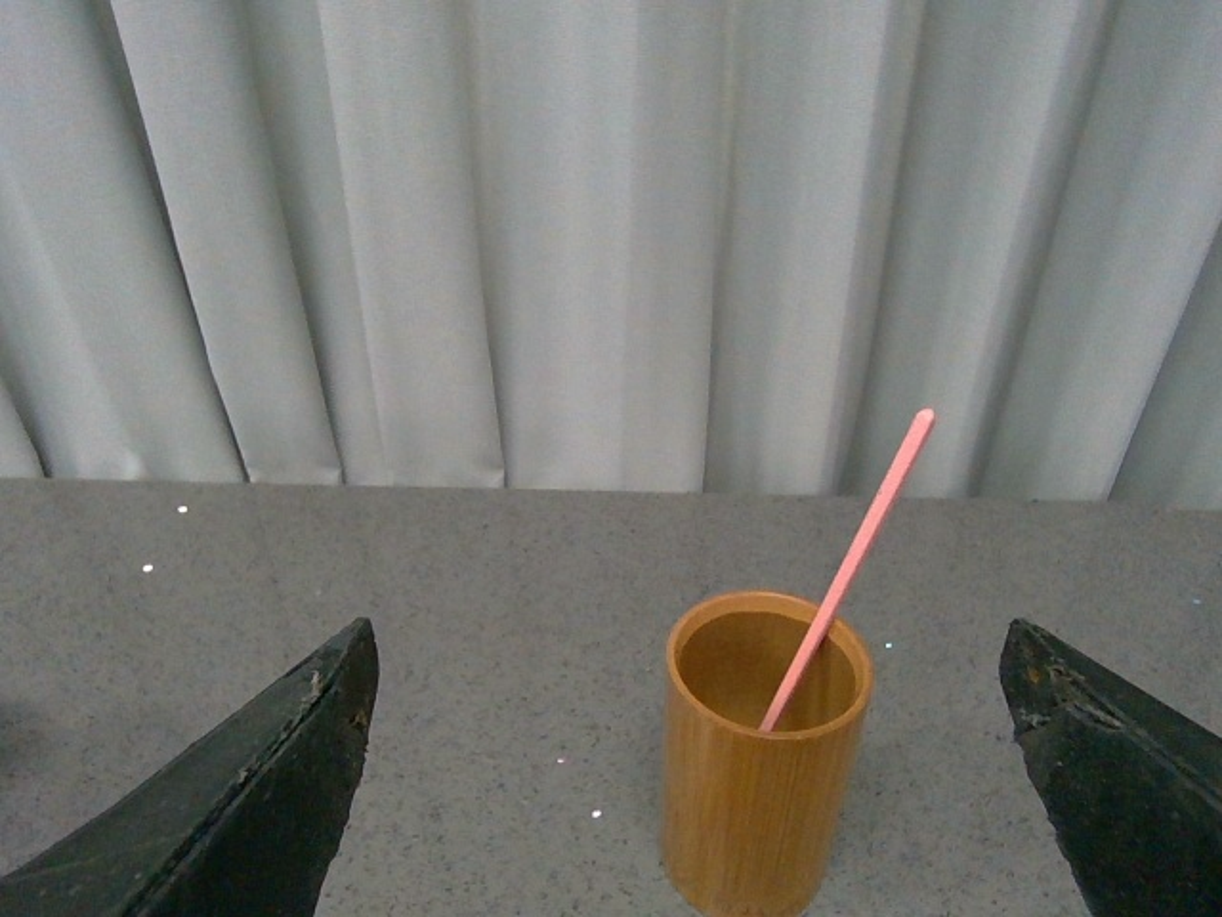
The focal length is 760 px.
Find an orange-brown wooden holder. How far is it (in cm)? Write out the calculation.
Pixel: (753, 801)
Edge pixels: (666, 752), (853, 757)
Span in the image = sqrt((853 - 666)^2 + (757 - 752)^2) = 187 px
Actual span: about 7.5 cm
Distance from the camera = focal length * actual span / span in the image = 760 * 7.5 / 187 = 30.5 cm
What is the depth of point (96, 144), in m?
0.513
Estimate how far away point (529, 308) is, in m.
0.592
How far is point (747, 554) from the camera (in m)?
0.574
